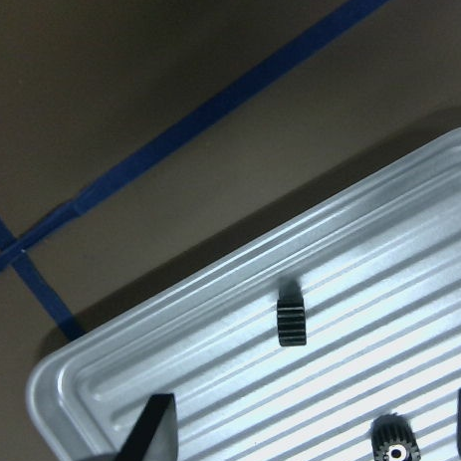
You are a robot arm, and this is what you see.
The lateral offset of the small black gear at pixel <395, 449> from the gripper fingertips is 1.7 inches right.
The ribbed metal tray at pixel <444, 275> is located 3.5 inches from the end effector's fingertips.
Along the tool axis, the small black gear at pixel <395, 449> sits beyond the tool tip by 2.1 inches.
